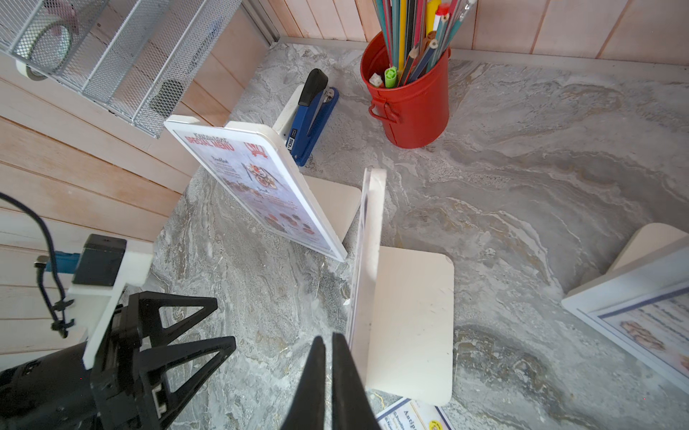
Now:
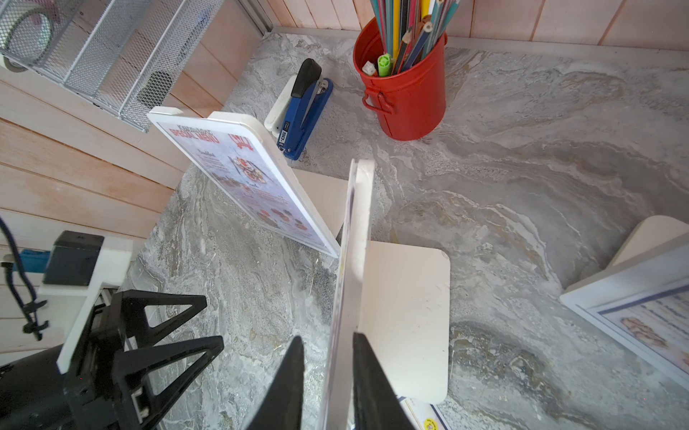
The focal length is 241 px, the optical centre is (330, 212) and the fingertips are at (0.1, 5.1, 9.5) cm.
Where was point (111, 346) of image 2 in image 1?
[131, 344]
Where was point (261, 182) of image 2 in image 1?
[272, 187]
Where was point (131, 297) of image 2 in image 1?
[147, 298]
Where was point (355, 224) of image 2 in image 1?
[369, 228]
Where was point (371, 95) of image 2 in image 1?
[377, 105]
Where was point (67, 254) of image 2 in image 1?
[94, 256]
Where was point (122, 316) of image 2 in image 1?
[139, 316]
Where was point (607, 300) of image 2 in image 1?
[606, 304]
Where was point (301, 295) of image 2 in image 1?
[307, 299]
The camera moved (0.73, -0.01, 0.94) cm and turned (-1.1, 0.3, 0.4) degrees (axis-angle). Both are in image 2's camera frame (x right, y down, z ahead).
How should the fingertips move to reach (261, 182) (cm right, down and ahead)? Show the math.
In image 1: (272, 187)
Lens distortion: small
With the camera's turn undone = (272, 187) rotated by (1.1, -0.3, -0.4) degrees = (270, 183)
Disparity in x = 270 - 261 = 9 px, too small to triangulate
Depth ~ 23.8 cm
Right of the camera ~ -6.9 cm
Down from the camera ~ -2.8 cm
Offset = (right, down, depth) - fingertips = (-6.9, -2.8, 23.8) - (0.1, 5.1, 9.5) = (-7.0, -7.9, 14.3) cm
Between the fingers? no
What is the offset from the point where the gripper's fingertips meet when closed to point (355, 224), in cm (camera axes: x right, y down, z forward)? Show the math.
In image 1: (369, 228)
Lens distortion: small
With the camera's turn undone = (369, 228) rotated by (1.1, -0.3, -0.4) degrees = (368, 223)
Disparity in x = 368 - 355 = 13 px
Pixels from centre = 368 - 330 = 38 px
Depth = (focal length * move right - pixels from centre * move ahead) / disparity = (241 * 0.73 - 38 * 0.94) / 13 = (175.93 - 35.72) / 13 = 140.21 / 13 = 10.8 cm
Right of the camera = (x - centre x) * depth / focal length = (355 - 330) * 10.8 / 241 = 1.1 cm
Down from the camera = (y - centre y) * depth / focal length = (224 - 212) * 10.8 / 241 = 0.5 cm
Offset = (right, down, depth) - fingertips = (1.1, 0.5, 10.8) - (0.1, 5.1, 9.5) = (1.0, -4.6, 1.3) cm
Between the fingers? no
